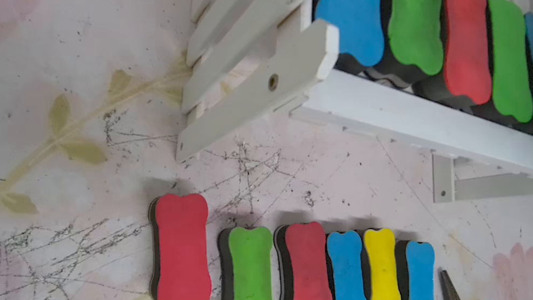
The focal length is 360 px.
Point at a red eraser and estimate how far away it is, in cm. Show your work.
Location: (179, 213)
Opposite edges: (154, 251), (206, 251)
Apparent size = 206 - 154 = 52 px
Physical size ≈ 3.4 cm
Depth = focal length · physical size / apparent size = 360 · 3.4 / 52 = 23.5 cm
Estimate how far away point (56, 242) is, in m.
0.232
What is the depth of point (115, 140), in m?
0.255
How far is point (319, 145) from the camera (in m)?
0.334
